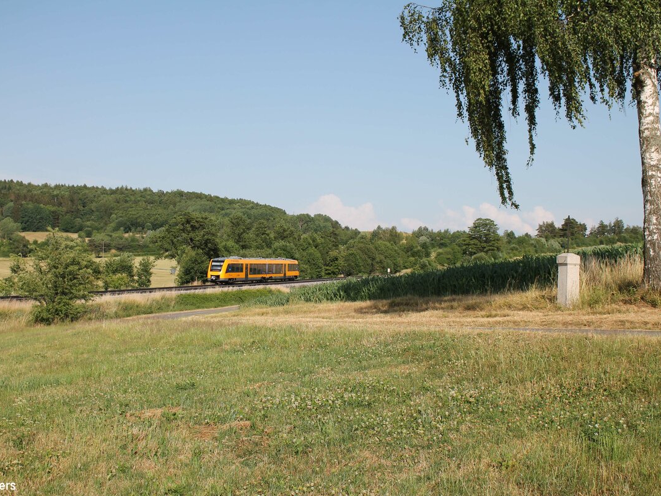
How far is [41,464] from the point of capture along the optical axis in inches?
209

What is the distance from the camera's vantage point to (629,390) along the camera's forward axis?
21.9 ft

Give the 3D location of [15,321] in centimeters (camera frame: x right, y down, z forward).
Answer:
(-1433, 334, 2562)

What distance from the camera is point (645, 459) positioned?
4.71 m

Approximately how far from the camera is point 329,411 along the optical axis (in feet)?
22.3

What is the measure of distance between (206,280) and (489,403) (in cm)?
6203

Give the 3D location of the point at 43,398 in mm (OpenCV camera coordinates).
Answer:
(-4269, 2241, 8384)

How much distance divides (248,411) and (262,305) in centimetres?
2520

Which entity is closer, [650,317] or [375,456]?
[375,456]

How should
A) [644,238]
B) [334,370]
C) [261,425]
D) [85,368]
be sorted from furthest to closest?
[644,238], [85,368], [334,370], [261,425]

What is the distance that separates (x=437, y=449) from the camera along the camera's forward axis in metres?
5.39

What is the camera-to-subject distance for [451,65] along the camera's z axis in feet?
49.3

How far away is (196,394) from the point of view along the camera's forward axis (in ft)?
26.5

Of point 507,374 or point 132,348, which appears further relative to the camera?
point 132,348

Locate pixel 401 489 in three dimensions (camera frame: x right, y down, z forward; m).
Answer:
(0.56, 1.92, 4.54)

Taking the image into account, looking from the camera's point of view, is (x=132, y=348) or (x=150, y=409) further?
(x=132, y=348)

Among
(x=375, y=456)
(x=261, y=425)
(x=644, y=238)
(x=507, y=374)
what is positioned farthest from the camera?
(x=644, y=238)

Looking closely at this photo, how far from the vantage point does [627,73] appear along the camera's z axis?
1421 centimetres

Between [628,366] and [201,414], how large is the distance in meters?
5.41

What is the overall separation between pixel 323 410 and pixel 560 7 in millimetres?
11252

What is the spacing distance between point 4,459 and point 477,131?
13.1m

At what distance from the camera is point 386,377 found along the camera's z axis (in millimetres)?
8268

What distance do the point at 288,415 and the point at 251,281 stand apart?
55278 millimetres
